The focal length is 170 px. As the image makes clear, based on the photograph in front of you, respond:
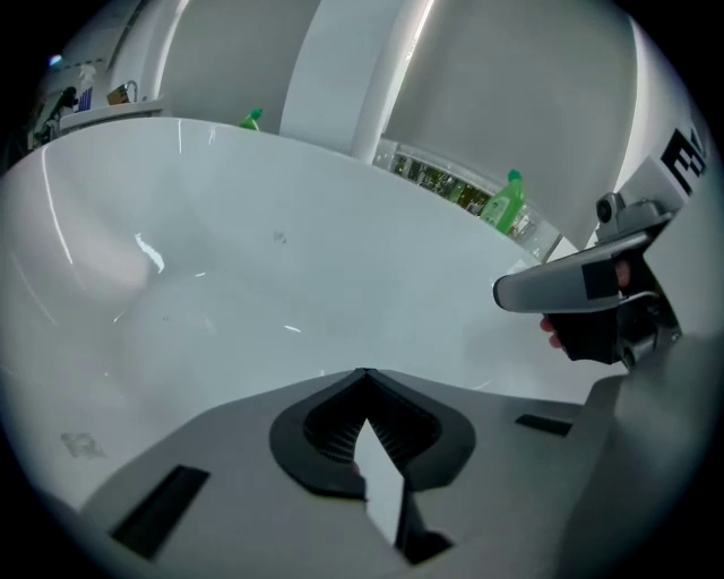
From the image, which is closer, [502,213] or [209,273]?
[502,213]

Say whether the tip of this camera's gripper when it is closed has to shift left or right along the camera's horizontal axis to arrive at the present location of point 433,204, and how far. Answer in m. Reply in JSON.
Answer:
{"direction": "right", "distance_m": 0.106}

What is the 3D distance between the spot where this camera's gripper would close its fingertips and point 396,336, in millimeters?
267

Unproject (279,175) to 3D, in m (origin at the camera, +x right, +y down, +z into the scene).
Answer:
(-0.174, -0.235, 0.300)

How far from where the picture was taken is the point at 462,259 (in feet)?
0.875

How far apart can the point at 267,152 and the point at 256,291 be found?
342mm

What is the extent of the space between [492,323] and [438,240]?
0.656ft

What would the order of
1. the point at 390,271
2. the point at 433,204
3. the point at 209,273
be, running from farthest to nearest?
the point at 209,273 → the point at 390,271 → the point at 433,204

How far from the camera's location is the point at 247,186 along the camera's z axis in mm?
324

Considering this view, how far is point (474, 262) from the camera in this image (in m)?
0.260

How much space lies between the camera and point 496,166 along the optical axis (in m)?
0.336

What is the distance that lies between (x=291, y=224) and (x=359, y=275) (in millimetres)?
184

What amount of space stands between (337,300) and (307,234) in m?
0.157

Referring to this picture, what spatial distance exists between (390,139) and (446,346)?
553mm

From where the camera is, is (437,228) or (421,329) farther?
(421,329)

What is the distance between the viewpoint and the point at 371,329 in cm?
38.1

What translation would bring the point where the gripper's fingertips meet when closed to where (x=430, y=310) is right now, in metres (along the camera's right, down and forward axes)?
(0.125, -0.008, 0.212)

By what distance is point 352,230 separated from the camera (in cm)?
31.0

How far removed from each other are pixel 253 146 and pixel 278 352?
478 millimetres

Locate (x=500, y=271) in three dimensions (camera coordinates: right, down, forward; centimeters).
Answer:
(23.7, -2.7, 24.7)

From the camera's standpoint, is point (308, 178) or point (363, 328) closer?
point (308, 178)

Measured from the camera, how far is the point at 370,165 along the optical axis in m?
0.254

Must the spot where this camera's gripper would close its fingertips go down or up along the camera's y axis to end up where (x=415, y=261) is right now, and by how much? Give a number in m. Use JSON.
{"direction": "up", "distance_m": 0.100}

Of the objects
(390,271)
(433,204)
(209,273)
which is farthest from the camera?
(209,273)

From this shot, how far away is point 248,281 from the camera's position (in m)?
0.420

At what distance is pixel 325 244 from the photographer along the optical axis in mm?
338

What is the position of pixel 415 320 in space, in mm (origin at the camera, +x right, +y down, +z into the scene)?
(109, 68, 339)
